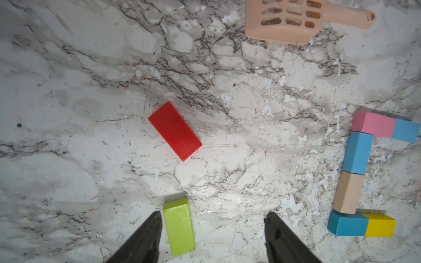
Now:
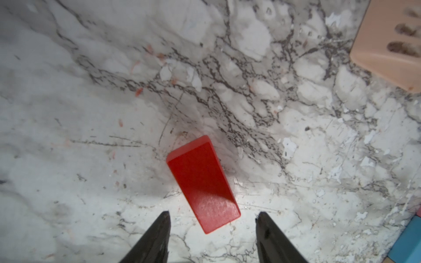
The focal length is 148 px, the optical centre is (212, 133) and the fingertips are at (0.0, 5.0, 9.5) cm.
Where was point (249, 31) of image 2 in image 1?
[178, 39]
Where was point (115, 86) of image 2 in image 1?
[114, 86]
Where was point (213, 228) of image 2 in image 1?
[186, 157]
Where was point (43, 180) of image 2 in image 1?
[85, 148]
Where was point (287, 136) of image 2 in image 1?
[222, 92]
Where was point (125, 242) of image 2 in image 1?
[137, 182]
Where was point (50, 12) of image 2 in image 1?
[77, 58]
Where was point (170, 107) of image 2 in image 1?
[145, 91]
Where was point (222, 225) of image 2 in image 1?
[192, 154]
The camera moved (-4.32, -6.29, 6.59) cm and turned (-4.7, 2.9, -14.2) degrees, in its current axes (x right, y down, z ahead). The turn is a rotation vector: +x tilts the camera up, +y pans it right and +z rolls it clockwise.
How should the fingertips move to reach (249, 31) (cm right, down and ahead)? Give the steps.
In image 1: (178, 39)
Lens distortion: small
Without the rotation = (178, 39) rotated by (4.7, -2.9, 14.2) degrees = (195, 13)
Parallax in x = 195 - 249 = -54 px
Pixels from centre = 195 - 212 = -17 px
Depth = (focal length * move right - pixels from centre * move ahead) / parallax = (148 * (-4.32) - (-17) * 6.59) / (-54) = (-639.36 - (-112.03)) / (-54) = -527.33 / (-54) = 9.8 cm
Right of the camera: about 2.5 cm
Down from the camera: about -6.3 cm
From the fingertips = (right, down, depth) - fingertips = (2.5, -6.3, 9.8) - (0.0, 5.0, 9.5) = (2.5, -11.3, 0.3) cm
Would closing now pinch that exact spot? no
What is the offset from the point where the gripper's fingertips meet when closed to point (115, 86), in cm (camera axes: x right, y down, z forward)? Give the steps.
In image 1: (114, 86)
Lens distortion: small
Without the rotation = (114, 86) rotated by (4.7, -2.9, 14.2) degrees = (116, 45)
Parallax in y = 45 - 86 = -41 px
Pixels from centre = 45 - 133 = -88 px
Depth = (focal length * move down - pixels from centre * move ahead) / parallax = (148 * (-6.29) - (-88) * 6.59) / (-41) = (-930.92 - (-579.92)) / (-41) = -351 / (-41) = 8.6 cm
Right of the camera = (x - centre x) * depth / focal length = (115 - 212) * 8.6 / 148 = -5.6 cm
Down from the camera = (y - centre y) * depth / focal length = (86 - 133) * 8.6 / 148 = -2.7 cm
From the fingertips = (right, down, depth) - fingertips = (-5.6, -2.7, 8.6) - (0.0, 5.0, 9.5) = (-5.6, -7.7, -0.9) cm
Would closing now pinch that exact spot? no
